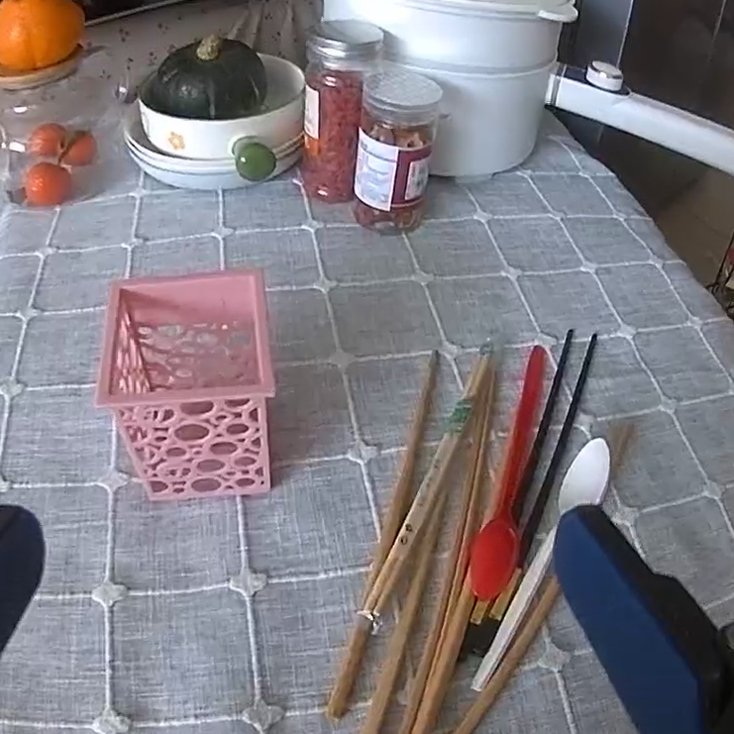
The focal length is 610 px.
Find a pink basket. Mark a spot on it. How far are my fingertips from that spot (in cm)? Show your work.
Where the fingertips would meet: pixel (295, 498), depth ≈ 13.1 cm
Pink basket: pixel (187, 367), depth ≈ 33.7 cm
Forward = object depth - fingertip depth = 33.7 - 13.1 = 20.6 cm
Right of the fingertips ≈ -6.0 cm
Down from the fingertips ≈ -2.0 cm
Total distance = sqrt(forward^2 + right^2 + down^2) = sqrt(20.6^2 + (-6.0)^2 + (-2.0)^2) = 21.5 cm
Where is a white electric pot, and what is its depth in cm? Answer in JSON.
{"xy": [463, 18], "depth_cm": 40.1}
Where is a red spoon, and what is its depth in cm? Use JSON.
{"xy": [496, 546], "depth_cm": 28.2}
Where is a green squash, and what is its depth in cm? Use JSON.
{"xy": [215, 76], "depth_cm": 46.6}
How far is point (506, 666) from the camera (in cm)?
24.6
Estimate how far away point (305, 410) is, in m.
0.36
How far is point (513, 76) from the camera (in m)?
0.44
